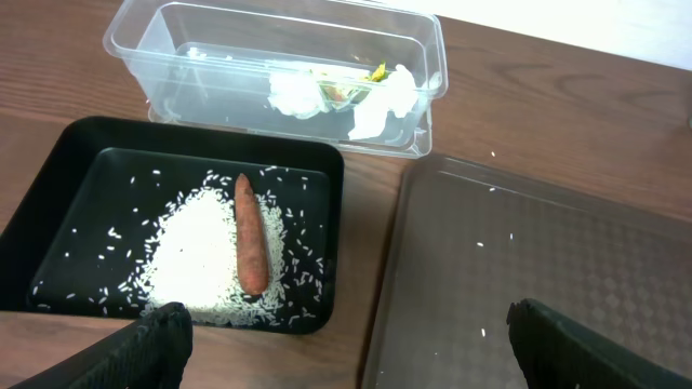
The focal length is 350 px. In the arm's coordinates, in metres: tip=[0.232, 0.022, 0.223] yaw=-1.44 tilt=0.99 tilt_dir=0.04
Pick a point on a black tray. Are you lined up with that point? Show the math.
Black tray: at (82, 196)
Where the gripper would land, going straight down: (308, 372)
Error right in the picture ≈ -0.230 m
Error up in the picture ≈ 0.148 m
Picture right, in the arm's axes = (cos(yaw), sin(yaw)) = (cos(-1.44), sin(-1.44)) = (0.130, -0.991)
Picture up, in the arm's axes = (-sin(yaw), cos(yaw)) = (0.991, 0.130)
Move = error right × picture right + error up × picture up = -0.230 × (0.130, -0.991) + 0.148 × (0.991, 0.130) = (0.117, 0.247) m
Target = tip + move = (0.232, 0.022) + (0.117, 0.247) = (0.349, 0.269) m
Length of the move = √(0.117² + 0.247²) = 0.273 m
Lined up (within 0.02 m)? 0.273 ≥ 0.02, so no
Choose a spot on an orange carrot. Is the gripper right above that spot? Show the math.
Orange carrot: at (253, 265)
Where the gripper would land, going straight down: (308, 372)
Error right in the picture ≈ -0.053 m
Error up in the picture ≈ 0.080 m
Picture right, in the arm's axes = (cos(yaw), sin(yaw)) = (cos(-1.44), sin(-1.44)) = (0.130, -0.991)
Picture up, in the arm's axes = (-sin(yaw), cos(yaw)) = (0.991, 0.130)
Move = error right × picture right + error up × picture up = -0.053 × (0.130, -0.991) + 0.080 × (0.991, 0.130) = (0.072, 0.063) m
Target = tip + move = (0.232, 0.022) + (0.072, 0.063) = (0.304, 0.085) m
Length of the move = √(0.072² + 0.063²) = 0.096 m
Lined up (within 0.02 m)? 0.096 ≥ 0.02, so no
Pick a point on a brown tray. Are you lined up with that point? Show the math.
Brown tray: at (580, 253)
Where the gripper would land, going straight down: (308, 372)
Error right in the picture ≈ 0.287 m
Error up in the picture ≈ 0.120 m
Picture right, in the arm's axes = (cos(yaw), sin(yaw)) = (cos(-1.44), sin(-1.44)) = (0.130, -0.991)
Picture up, in the arm's axes = (-sin(yaw), cos(yaw)) = (0.991, 0.130)
Move = error right × picture right + error up × picture up = 0.287 × (0.130, -0.991) + 0.120 × (0.991, 0.130) = (0.156, -0.269) m
Target = tip + move = (0.232, 0.022) + (0.156, -0.269) = (0.388, -0.247) m
Length of the move = √(0.156² + (-0.269)²) = 0.311 m
Lined up (within 0.02 m)? 0.311 ≥ 0.02, so no
